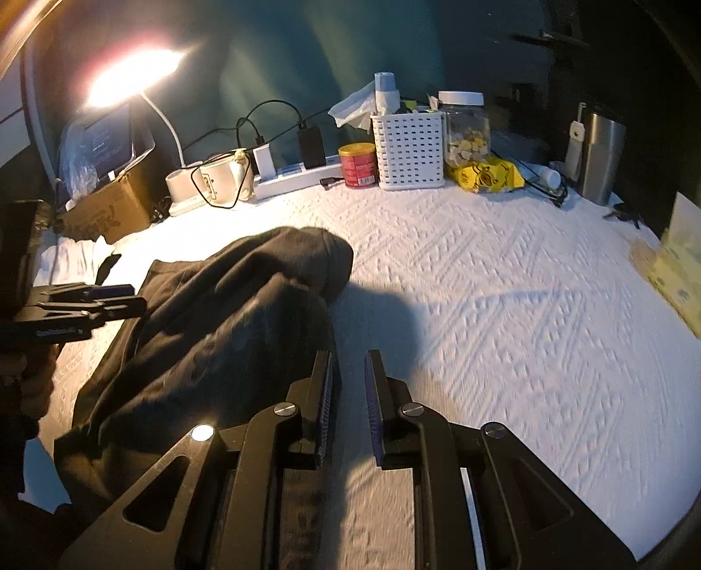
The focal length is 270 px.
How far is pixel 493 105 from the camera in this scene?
0.367 meters

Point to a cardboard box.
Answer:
(110, 206)

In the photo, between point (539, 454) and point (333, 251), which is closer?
point (539, 454)

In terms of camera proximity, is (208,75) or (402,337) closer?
(402,337)

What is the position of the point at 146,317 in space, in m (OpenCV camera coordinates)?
(-0.173, 0.027, 0.184)

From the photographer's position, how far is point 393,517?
11.3 centimetres

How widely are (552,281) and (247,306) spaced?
0.913 ft

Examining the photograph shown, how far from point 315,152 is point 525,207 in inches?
13.96

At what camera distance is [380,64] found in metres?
0.327

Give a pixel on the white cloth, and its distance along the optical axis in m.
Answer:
(504, 307), 0.209 m

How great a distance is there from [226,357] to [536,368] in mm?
218

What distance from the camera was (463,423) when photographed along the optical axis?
14.9 cm

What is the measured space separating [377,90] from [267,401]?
0.433 metres

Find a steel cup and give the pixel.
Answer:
(600, 154)

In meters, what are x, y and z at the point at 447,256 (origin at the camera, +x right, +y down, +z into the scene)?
(0.103, -0.030, 0.269)

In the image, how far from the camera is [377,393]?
8.4cm

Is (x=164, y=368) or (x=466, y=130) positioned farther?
(x=466, y=130)

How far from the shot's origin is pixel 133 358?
0.536 feet

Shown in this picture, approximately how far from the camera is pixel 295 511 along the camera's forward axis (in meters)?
0.117

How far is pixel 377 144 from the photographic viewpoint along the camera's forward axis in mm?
367
